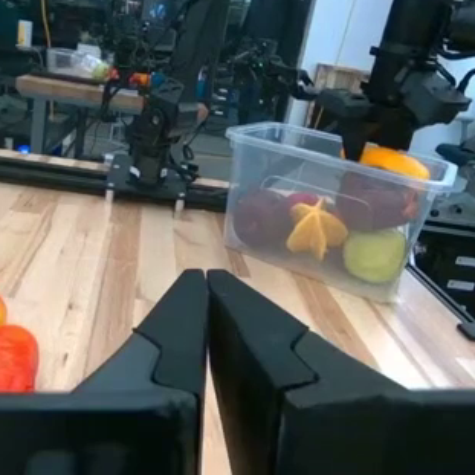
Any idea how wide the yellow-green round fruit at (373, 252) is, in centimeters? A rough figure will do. 6 centimeters
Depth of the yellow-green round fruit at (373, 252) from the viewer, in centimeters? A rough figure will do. 55 centimeters
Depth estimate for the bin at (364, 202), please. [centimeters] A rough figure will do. 54 centimeters
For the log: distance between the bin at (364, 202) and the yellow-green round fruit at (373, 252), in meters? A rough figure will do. 0.06 meters
